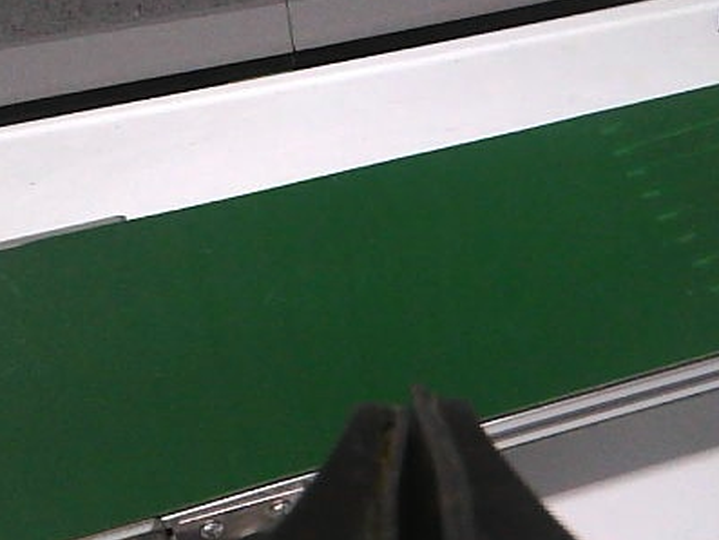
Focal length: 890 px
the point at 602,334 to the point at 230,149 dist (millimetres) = 282
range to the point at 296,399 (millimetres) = 342
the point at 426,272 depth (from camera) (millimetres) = 380
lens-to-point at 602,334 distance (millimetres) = 349
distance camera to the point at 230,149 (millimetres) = 548
